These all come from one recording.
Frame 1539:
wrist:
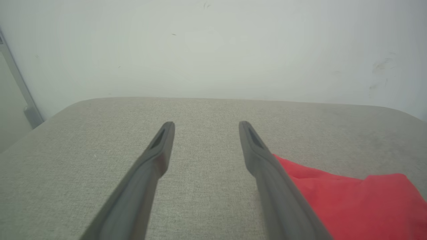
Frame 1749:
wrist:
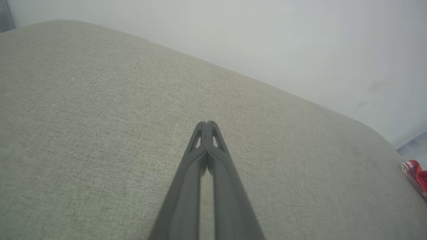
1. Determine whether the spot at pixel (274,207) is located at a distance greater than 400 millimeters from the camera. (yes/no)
no
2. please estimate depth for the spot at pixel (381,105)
713 millimeters
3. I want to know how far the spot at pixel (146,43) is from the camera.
406 millimeters
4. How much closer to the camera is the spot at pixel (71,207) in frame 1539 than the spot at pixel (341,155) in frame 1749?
121 millimeters
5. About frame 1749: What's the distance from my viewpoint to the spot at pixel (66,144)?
160 millimeters
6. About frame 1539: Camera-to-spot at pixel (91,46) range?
571 millimeters
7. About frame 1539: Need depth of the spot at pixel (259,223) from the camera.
193 millimeters
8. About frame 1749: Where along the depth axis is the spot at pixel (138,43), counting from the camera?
389 millimeters
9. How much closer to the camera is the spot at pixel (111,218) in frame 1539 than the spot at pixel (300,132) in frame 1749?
270 millimeters
